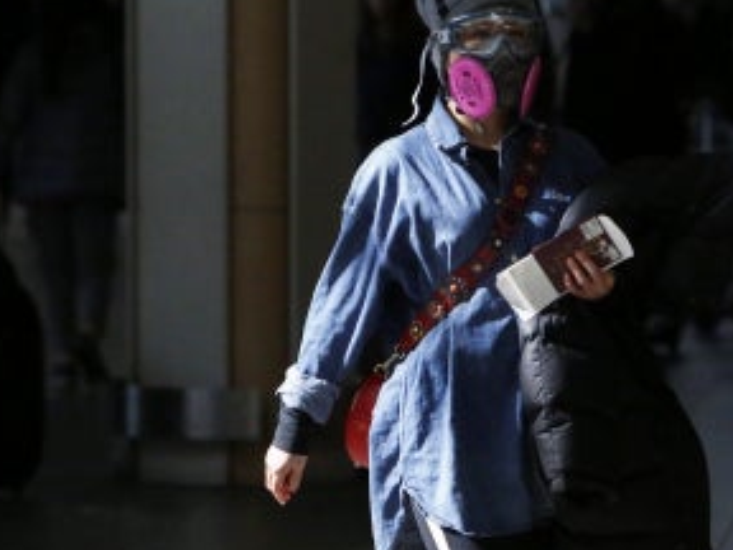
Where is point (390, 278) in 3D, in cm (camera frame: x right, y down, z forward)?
(4, 1, 680)

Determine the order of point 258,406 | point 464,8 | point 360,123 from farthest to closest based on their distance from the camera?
1. point 360,123
2. point 258,406
3. point 464,8

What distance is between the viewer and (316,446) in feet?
42.4

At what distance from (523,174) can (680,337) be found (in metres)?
11.7

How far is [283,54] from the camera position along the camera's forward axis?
42.1ft

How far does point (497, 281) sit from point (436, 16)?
48cm

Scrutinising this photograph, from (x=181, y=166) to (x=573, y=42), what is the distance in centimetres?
418

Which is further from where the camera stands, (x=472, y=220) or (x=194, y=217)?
(x=194, y=217)

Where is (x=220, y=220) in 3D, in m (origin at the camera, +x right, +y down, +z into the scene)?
(-0.48, -0.18, 12.86)

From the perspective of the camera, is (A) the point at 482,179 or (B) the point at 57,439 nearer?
(A) the point at 482,179

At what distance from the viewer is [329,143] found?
13.0 meters

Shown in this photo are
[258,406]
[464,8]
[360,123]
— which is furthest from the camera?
[360,123]

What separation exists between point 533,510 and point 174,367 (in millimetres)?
6335

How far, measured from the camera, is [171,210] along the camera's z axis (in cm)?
1291

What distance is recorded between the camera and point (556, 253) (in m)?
6.54

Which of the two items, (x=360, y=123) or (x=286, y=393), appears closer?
(x=286, y=393)

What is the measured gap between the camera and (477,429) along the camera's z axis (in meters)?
6.70

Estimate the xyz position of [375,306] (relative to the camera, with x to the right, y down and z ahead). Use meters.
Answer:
(0.02, 0.06, 6.79)

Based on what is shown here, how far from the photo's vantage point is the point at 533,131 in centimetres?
682

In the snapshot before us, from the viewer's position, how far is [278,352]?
42.3ft

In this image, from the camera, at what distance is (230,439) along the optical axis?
12.8 meters

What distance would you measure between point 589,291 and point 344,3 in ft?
21.6

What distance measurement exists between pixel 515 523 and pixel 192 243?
632 cm
